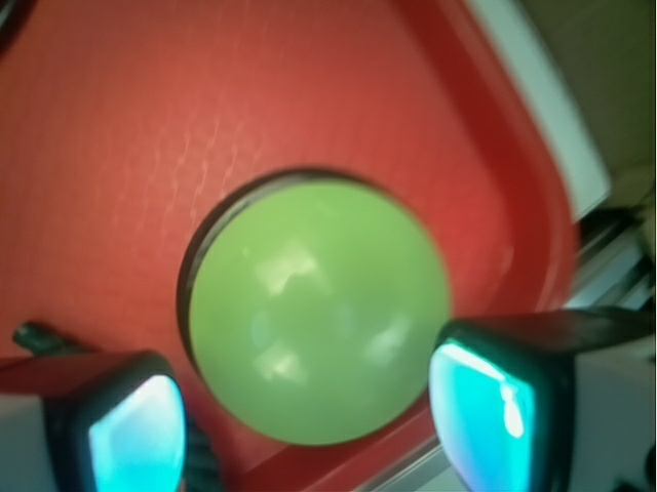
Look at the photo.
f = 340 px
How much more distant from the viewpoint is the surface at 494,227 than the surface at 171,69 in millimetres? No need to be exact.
20
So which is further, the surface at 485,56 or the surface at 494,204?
surface at 494,204
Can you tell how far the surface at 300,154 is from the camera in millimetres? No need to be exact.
121
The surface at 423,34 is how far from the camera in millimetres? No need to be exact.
122
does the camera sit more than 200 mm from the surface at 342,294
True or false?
False
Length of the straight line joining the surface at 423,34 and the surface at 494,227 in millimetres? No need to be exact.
79
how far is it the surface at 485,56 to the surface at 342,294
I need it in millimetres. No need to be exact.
96
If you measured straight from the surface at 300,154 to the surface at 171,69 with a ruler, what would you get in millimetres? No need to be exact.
53
